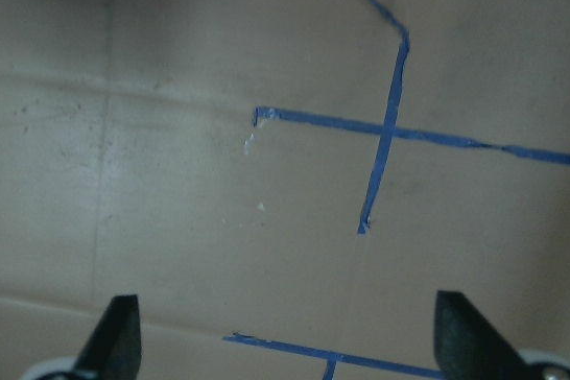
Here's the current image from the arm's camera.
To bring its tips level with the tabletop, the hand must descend 27.9 cm.
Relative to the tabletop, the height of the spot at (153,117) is 0.0 cm.
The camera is 41.9 cm above the tabletop.
